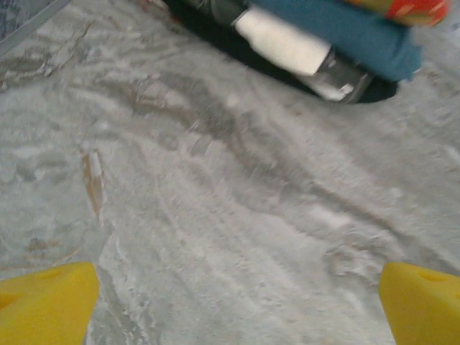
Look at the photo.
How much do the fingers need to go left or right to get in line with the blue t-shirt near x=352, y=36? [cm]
9.2 cm right

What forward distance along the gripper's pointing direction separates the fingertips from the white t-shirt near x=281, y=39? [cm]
about 19.8 cm

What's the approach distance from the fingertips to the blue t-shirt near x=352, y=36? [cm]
about 18.1 cm

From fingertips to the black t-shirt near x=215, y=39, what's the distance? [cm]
about 24.5 cm

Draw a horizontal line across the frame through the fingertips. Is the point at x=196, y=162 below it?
no

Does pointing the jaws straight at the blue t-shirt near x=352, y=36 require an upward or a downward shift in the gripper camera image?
up

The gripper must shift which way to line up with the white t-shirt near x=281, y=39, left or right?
right

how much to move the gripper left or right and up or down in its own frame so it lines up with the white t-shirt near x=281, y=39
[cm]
3.7 cm right, 7.1 cm up

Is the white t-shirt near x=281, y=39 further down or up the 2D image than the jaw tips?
up

